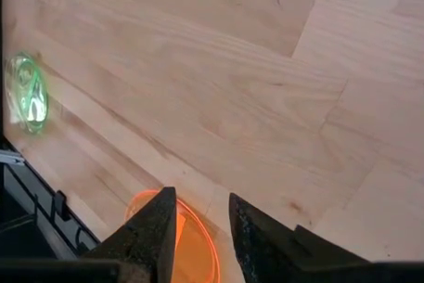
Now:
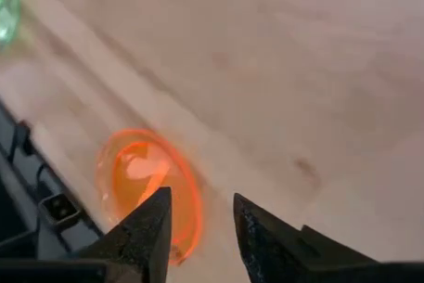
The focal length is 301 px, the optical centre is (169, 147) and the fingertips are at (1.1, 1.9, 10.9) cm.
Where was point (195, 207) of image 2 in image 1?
[213, 252]
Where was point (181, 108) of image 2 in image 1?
[187, 167]
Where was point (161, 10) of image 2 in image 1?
[158, 91]
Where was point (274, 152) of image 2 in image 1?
[269, 197]
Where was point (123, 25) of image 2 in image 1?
[130, 104]
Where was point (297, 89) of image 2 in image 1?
[277, 144]
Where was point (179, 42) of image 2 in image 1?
[176, 115]
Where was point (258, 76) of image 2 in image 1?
[243, 137]
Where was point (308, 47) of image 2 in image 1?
[278, 111]
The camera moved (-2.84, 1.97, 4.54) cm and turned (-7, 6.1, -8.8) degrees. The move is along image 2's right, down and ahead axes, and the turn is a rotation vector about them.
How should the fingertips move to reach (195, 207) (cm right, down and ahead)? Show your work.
Same point in image 1: (213, 252)
Lens distortion: small
Without the rotation = (213, 252) rotated by (7, -6.1, 8.8) degrees = (167, 215)
Disparity in x = 167 - 195 = -28 px
Pixels from centre = 167 - 169 = -2 px
Depth = (focal length × move right - pixels from centre × move ahead) / disparity = (301 × (-2.84) - (-2) × 4.54) / (-28) = (-854.84 - (-9.08)) / (-28) = -845.76 / (-28) = 30.2 cm
Right of the camera = (x - centre x) × depth / focal length = (195 - 169) × 30.2 / 301 = 2.6 cm
Down from the camera = (y - centre y) × depth / focal length = (207 - 147) × 30.2 / 301 = 6.0 cm
From the fingertips = (right, down, depth) - fingertips = (2.6, 6.0, 30.2) - (1.1, 1.9, 10.9) = (1.5, 4.1, 19.3) cm
Between the fingers? no
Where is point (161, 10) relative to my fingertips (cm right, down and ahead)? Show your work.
Same point in image 1: (158, 91)
Lens distortion: small
Without the rotation = (158, 91) rotated by (7, -6.1, 8.8) degrees = (137, 48)
Disparity in y = 48 - 10 = 38 px
Pixels from centre = 48 - 147 = -99 px
Depth = (focal length × move down - pixels from centre × move ahead) / disparity = (301 × 1.97 - (-99) × 4.54) / 38 = (592.97 - (-449.46)) / 38 = 1042.43 / 38 = 27.4 cm
Right of the camera = (x - centre x) × depth / focal length = (161 - 169) × 27.4 / 301 = -0.7 cm
Down from the camera = (y - centre y) × depth / focal length = (10 - 147) × 27.4 / 301 = -12.5 cm
From the fingertips = (right, down, depth) - fingertips = (-0.7, -12.5, 27.4) - (1.1, 1.9, 10.9) = (-1.8, -14.4, 16.5) cm
Between the fingers? no
